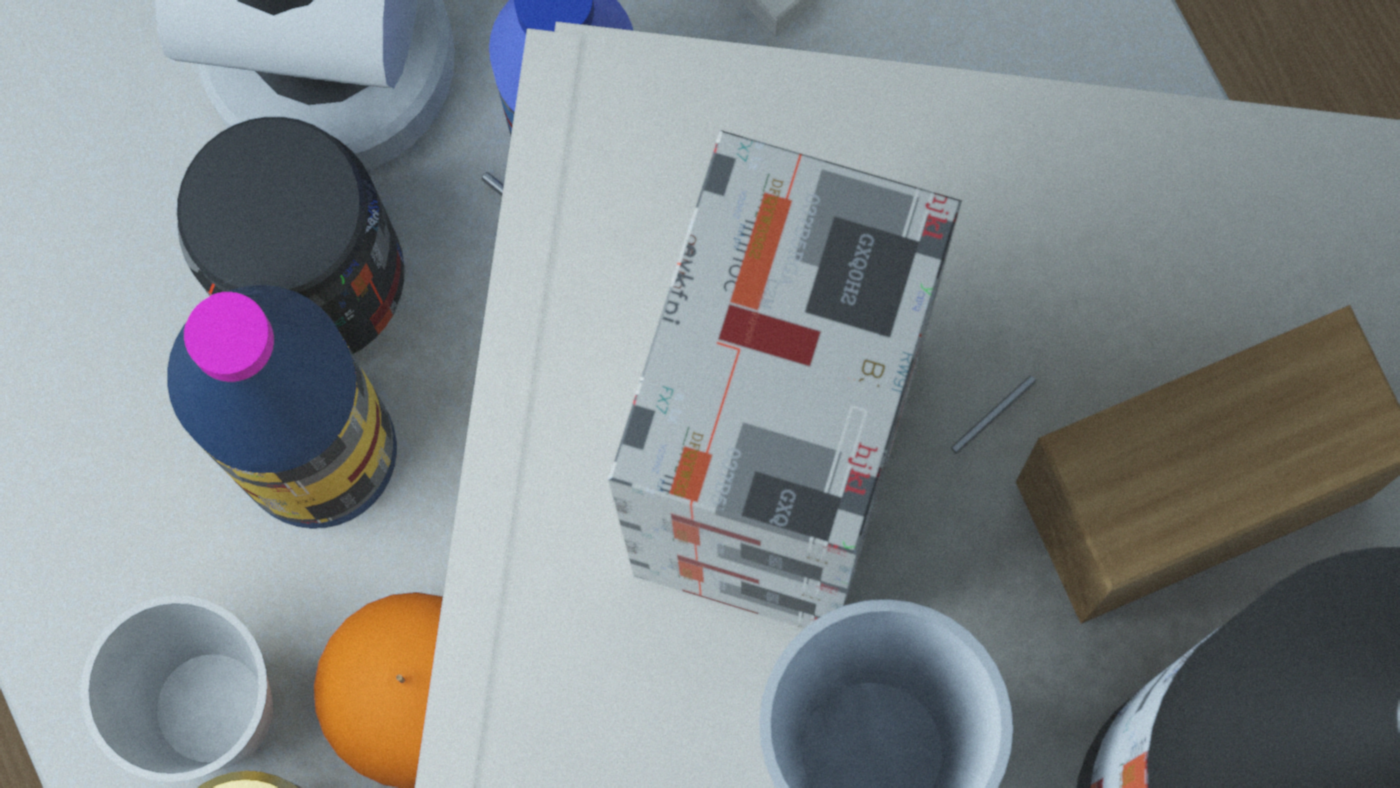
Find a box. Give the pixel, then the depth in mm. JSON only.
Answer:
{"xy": [778, 379], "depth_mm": 695}

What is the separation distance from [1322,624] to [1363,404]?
0.210 m

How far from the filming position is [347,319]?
3.860ft

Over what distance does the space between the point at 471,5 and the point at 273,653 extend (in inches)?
11.92

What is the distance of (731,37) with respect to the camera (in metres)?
1.261

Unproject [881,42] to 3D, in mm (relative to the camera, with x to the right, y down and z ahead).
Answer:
(81, -157, 1259)

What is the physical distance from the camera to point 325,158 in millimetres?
1131

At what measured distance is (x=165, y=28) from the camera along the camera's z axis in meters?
1.128

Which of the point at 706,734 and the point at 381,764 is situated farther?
the point at 381,764

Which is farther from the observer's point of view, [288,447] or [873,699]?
[288,447]

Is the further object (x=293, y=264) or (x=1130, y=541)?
(x=293, y=264)

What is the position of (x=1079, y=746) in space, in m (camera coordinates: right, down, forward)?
(0.113, 0.105, 0.838)

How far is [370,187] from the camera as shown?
3.766ft

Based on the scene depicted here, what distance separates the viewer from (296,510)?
1171 mm

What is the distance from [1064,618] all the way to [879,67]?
0.597 ft

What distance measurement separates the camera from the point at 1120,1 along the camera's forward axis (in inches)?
49.68

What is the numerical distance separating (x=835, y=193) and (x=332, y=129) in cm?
55.2

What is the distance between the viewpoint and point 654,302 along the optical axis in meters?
0.869
